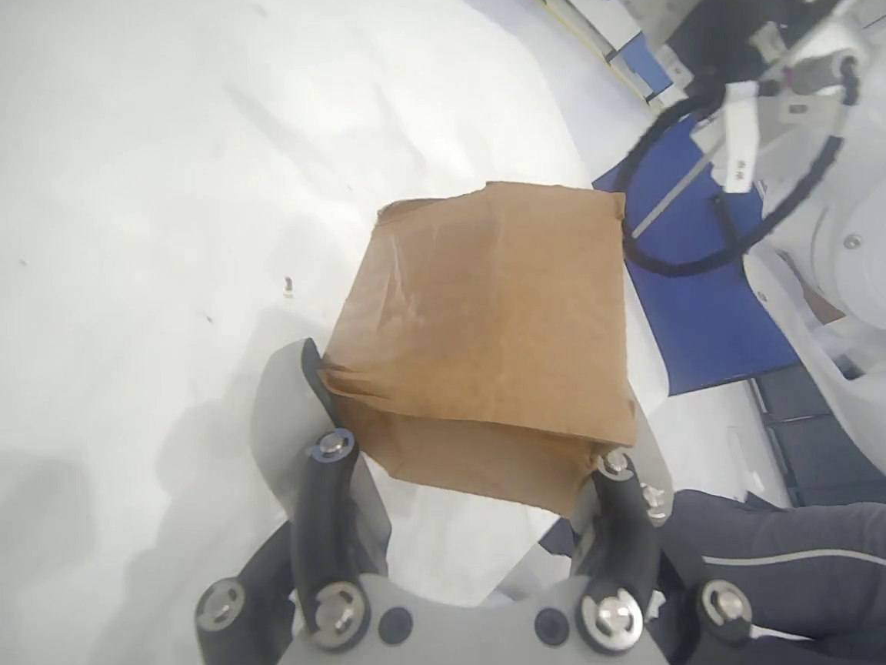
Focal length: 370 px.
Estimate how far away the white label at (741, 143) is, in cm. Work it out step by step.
Actual size ≈ 3.6 cm
Endpoints: (741, 82), (742, 192)
Size in the image = √((742 − 741)² + (192 − 82)²) = 110 px
Distance from the camera = focal length × actual size ÷ size in the image = 370 × 3.6 ÷ 110 = 12.1 cm
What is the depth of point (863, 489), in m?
3.292
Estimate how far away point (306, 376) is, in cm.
10.1
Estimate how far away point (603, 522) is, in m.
0.080
